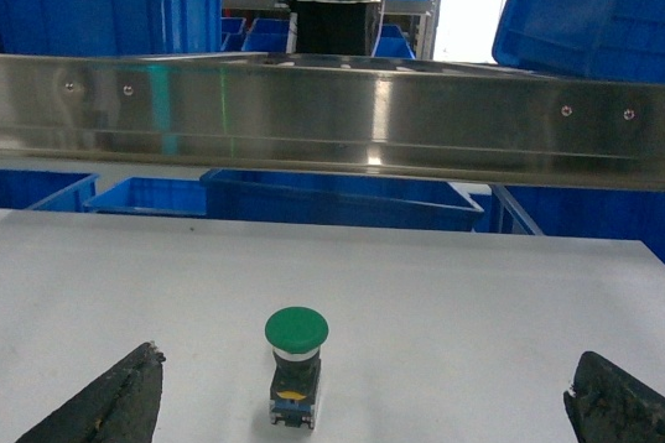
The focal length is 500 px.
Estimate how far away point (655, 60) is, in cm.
54.7
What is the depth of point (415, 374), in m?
0.376
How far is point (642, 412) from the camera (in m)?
0.080
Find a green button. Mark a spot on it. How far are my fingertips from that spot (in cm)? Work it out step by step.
Where the fingertips would meet: pixel (364, 363), depth ~ 10.1 cm
Green button: pixel (295, 329), depth ~ 29.8 cm
Forward = object depth - fingertip depth = 29.8 - 10.1 = 19.7 cm
Right of the fingertips ~ -2.4 cm
Down from the fingertips ~ 2.4 cm
Distance = sqrt(forward**2 + right**2 + down**2) = sqrt(19.7**2 + (-2.4)**2 + 2.4**2) = 20.0 cm
